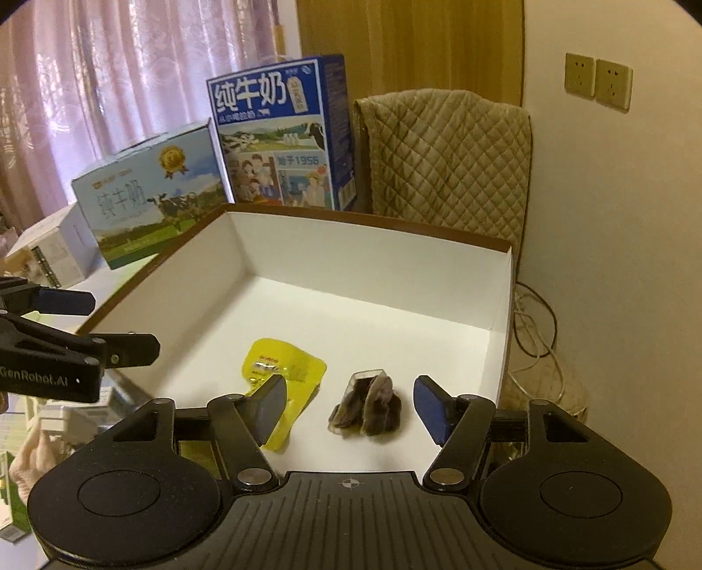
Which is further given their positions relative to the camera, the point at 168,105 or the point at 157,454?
the point at 168,105

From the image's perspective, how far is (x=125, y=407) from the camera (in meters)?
0.293

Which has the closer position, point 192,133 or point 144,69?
point 192,133

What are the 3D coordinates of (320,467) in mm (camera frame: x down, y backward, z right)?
(140, -254, -26)

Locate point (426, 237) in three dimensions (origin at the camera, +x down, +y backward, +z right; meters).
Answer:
(-0.062, -0.301, 0.070)

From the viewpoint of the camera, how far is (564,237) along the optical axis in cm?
62.4

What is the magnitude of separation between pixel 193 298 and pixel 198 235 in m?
0.077

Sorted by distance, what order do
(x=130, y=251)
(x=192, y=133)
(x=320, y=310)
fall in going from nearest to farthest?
(x=320, y=310), (x=192, y=133), (x=130, y=251)

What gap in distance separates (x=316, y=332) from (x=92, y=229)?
1.556 ft

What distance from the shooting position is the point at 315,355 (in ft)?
1.135

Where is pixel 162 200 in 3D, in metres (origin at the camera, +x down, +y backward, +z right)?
(-0.179, -0.485, -0.328)

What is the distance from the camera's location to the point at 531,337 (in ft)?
2.393

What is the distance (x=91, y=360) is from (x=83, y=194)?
0.505 meters

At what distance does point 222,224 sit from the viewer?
15.24 inches

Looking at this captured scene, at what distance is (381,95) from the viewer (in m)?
0.536

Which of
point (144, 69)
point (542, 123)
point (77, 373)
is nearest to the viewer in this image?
point (77, 373)

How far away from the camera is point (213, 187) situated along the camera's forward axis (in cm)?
51.1

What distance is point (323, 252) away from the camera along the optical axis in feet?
1.210

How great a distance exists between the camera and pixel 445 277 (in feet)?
1.054

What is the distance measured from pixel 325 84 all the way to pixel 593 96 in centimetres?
50.3

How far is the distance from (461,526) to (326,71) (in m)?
0.514

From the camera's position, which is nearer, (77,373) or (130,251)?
(77,373)

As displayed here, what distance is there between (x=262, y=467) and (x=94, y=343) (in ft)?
0.396
